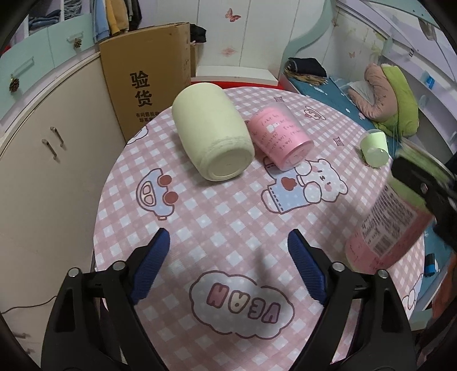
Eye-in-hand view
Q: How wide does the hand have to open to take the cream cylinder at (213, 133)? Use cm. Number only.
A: 6.9
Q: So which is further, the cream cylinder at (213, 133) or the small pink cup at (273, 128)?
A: small pink cup
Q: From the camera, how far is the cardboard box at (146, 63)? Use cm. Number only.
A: 64.1
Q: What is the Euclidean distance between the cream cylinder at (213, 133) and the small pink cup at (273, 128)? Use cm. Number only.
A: 7.7
